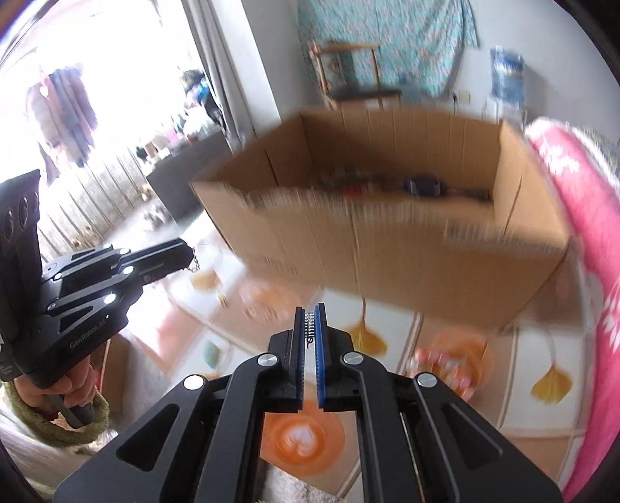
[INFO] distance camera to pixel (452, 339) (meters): 0.166
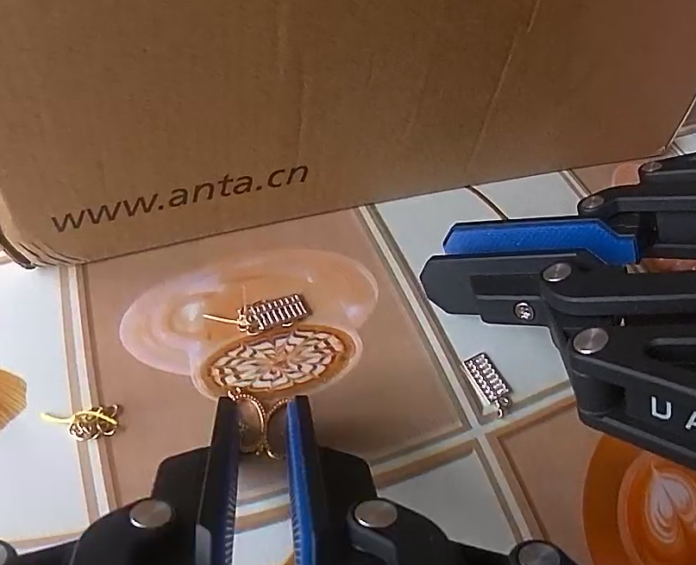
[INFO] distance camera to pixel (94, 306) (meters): 0.141
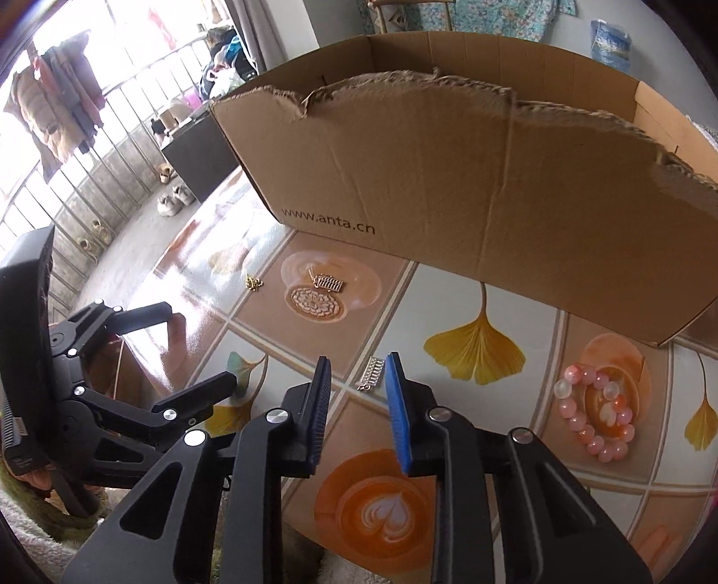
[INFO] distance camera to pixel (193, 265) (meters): 0.220
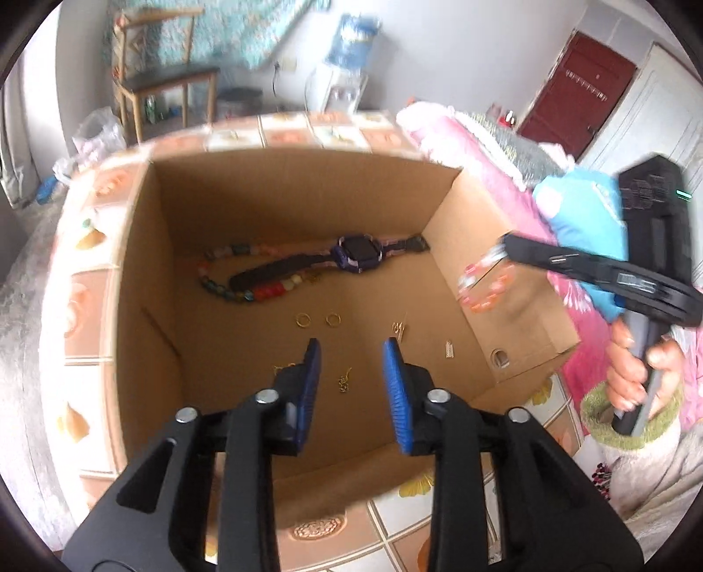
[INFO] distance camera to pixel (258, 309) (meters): 0.223
